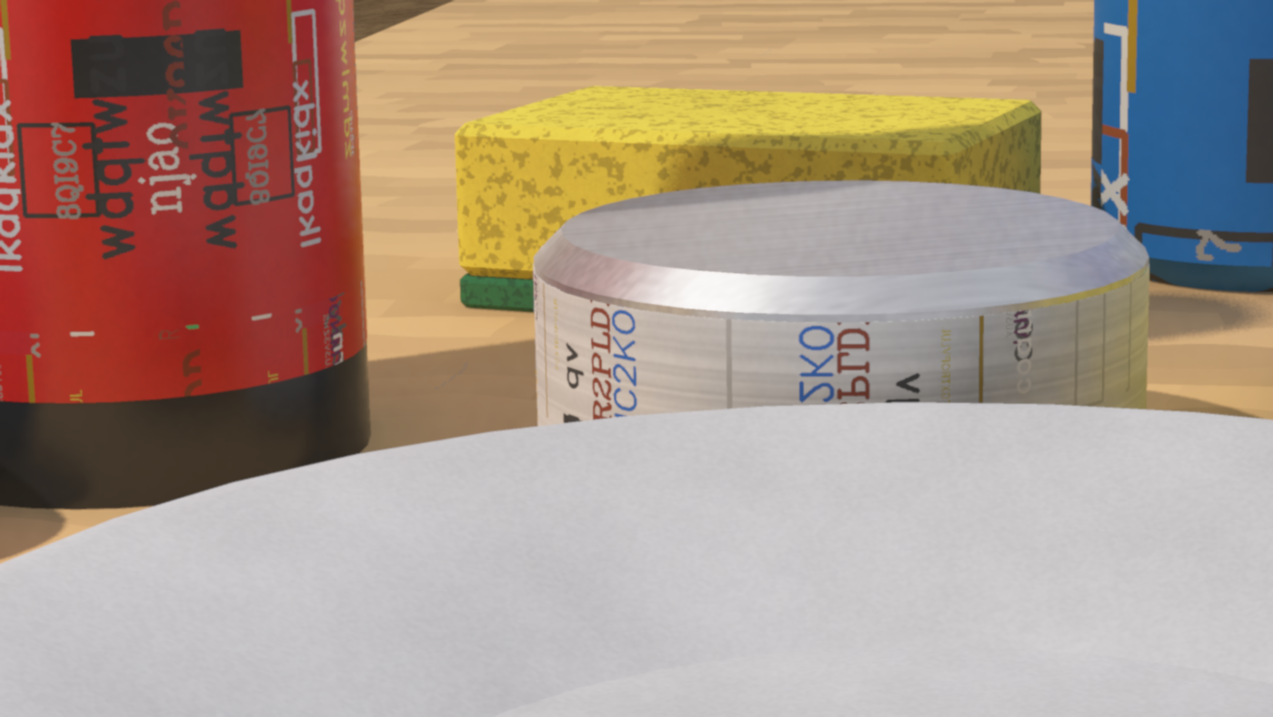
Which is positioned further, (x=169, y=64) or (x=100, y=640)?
(x=169, y=64)

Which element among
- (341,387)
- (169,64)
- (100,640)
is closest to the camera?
(100,640)

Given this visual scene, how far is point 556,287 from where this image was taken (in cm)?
35.8

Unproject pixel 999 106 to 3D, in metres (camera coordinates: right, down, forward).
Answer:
(0.067, -0.047, 0.499)

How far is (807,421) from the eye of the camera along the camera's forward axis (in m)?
0.33

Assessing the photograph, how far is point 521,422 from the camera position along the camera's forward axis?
411mm

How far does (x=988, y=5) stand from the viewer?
3.463ft

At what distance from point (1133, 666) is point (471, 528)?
74 millimetres

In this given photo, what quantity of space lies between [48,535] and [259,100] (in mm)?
65

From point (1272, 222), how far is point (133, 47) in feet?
0.74

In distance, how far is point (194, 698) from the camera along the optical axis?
0.26 metres

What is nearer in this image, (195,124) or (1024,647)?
(1024,647)

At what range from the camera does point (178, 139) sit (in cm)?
35.9

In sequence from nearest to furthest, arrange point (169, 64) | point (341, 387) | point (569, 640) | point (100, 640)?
point (100, 640)
point (569, 640)
point (169, 64)
point (341, 387)

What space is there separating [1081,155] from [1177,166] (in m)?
0.18

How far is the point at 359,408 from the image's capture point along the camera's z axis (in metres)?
0.39

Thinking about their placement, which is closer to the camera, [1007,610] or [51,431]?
[1007,610]

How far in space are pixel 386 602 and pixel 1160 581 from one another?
8.5 centimetres

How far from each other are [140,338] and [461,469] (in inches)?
2.83

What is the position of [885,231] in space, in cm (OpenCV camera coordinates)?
(3.4, -1.7, 36.7)

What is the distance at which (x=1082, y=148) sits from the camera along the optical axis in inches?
26.67

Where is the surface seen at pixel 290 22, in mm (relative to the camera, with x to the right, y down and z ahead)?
(-47, -46, 368)

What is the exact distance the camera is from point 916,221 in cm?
37.4
